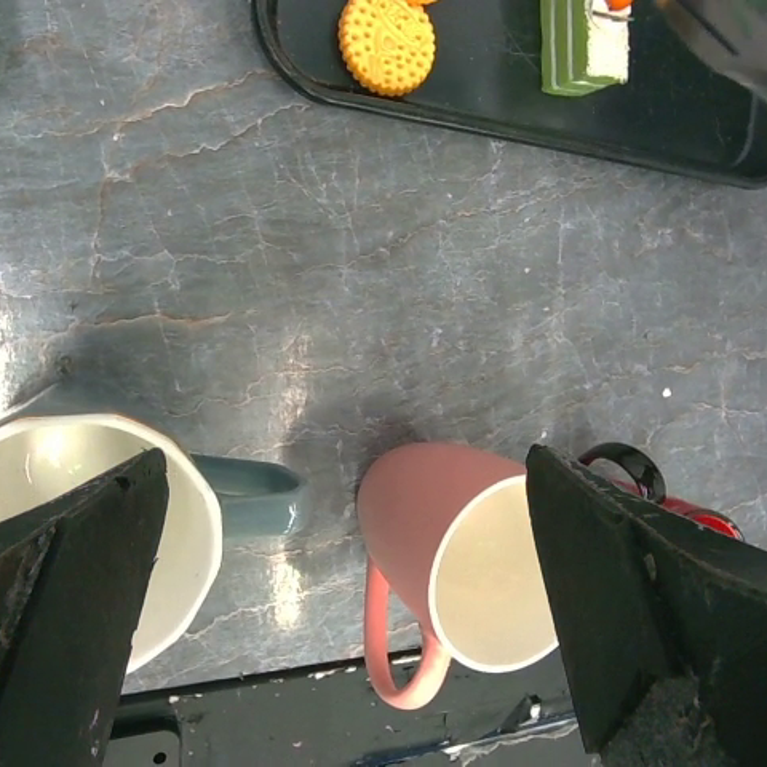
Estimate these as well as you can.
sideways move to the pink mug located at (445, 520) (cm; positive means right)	3.7
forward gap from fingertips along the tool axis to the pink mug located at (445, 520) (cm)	3.3
